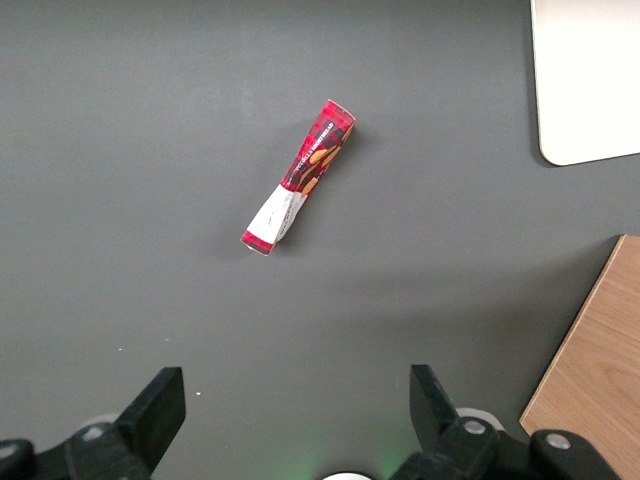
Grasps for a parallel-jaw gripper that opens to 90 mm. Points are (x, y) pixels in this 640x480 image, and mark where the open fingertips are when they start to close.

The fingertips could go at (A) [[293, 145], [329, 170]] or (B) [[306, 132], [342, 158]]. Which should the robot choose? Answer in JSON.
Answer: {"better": "A", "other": "off_balance"}

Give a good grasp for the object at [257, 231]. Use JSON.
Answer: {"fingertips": [[269, 175], [334, 171]]}

